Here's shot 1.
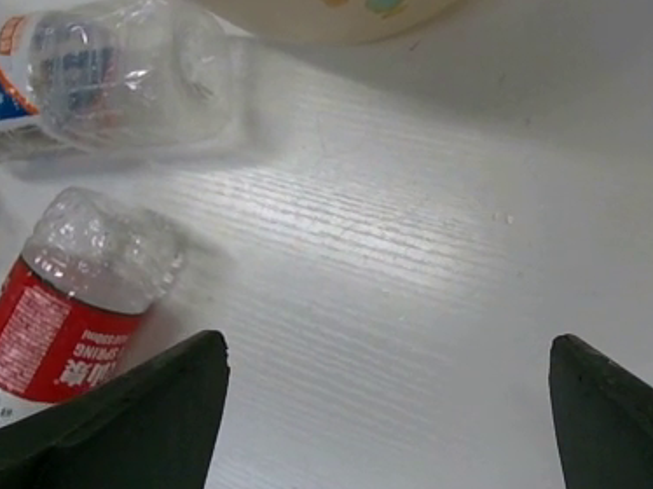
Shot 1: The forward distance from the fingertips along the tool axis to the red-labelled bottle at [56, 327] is 0.090 meters.
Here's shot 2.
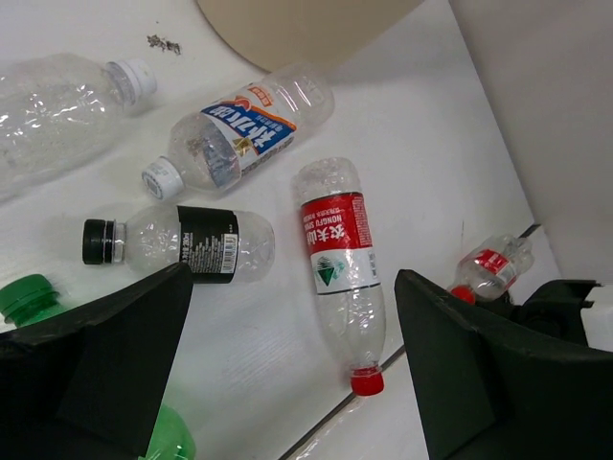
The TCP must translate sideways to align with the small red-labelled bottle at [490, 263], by 0.250 meters right.
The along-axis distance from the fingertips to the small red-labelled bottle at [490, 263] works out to 0.207 meters.
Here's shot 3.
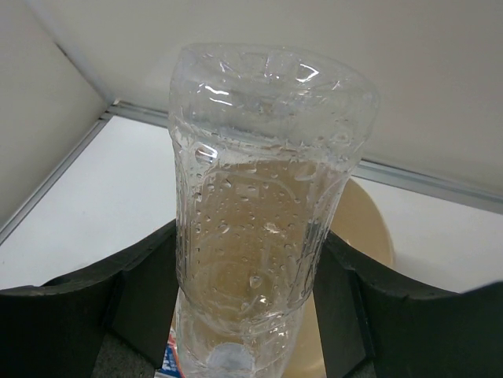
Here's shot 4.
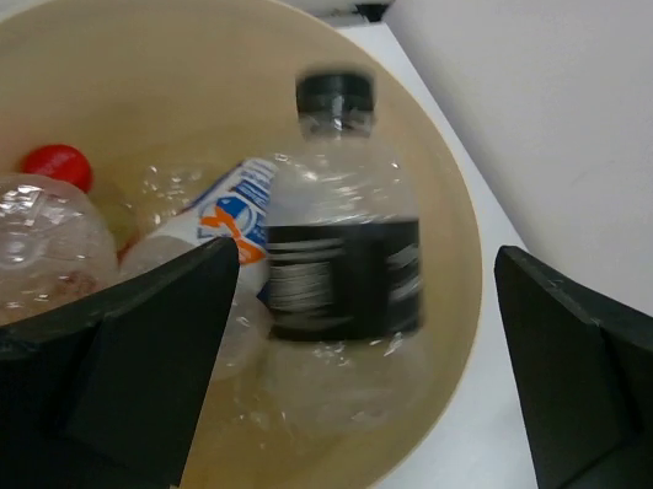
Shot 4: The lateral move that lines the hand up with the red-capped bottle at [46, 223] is 0.139 meters left.
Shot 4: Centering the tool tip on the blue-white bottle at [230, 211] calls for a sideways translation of 0.061 meters left.
